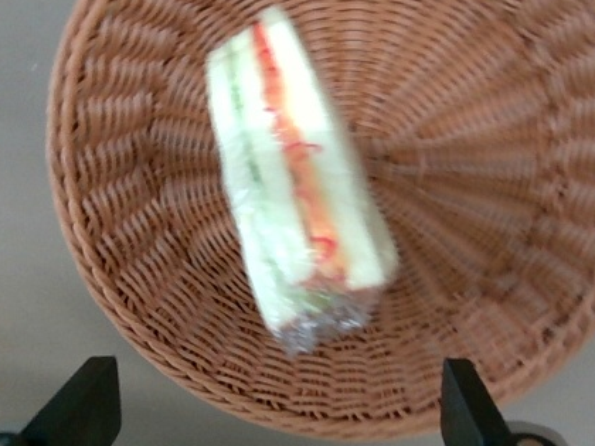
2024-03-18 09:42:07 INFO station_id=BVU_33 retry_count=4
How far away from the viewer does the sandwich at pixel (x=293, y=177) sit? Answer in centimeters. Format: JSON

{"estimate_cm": 21.9}

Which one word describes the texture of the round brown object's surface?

Woven

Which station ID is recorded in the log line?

BVU_33

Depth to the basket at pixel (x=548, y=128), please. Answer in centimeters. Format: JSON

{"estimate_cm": 28.2}

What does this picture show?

A plastic-wrapped sandwich lies in a round brown wicker basket on a grey surface, with two black gripper fingers at the bottom edge.

